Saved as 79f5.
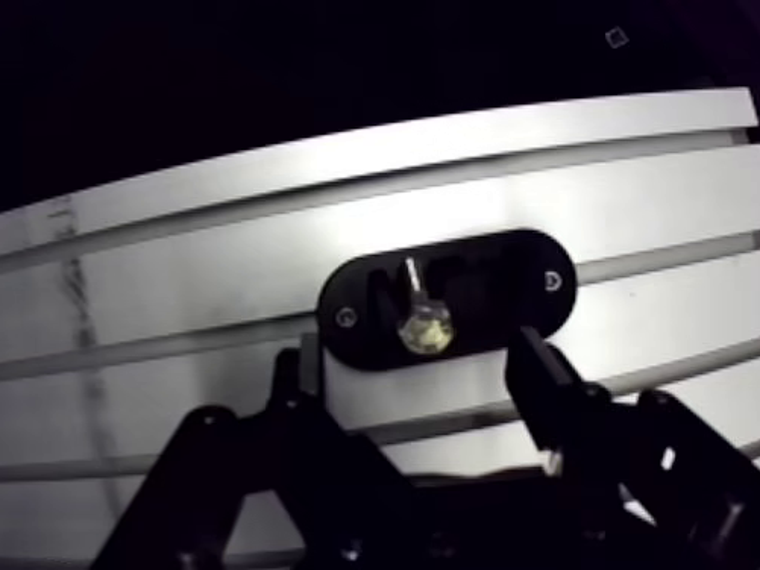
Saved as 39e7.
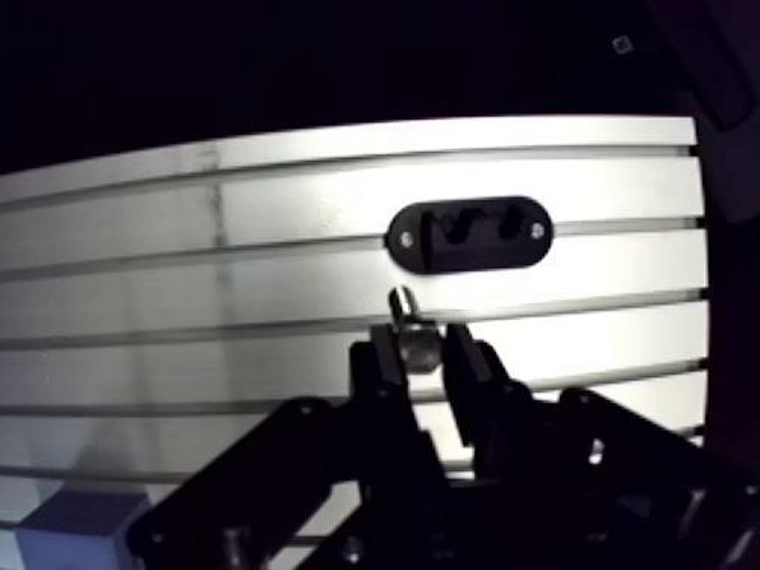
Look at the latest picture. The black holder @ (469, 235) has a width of 44 mm.
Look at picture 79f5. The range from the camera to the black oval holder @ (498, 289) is 213 mm.
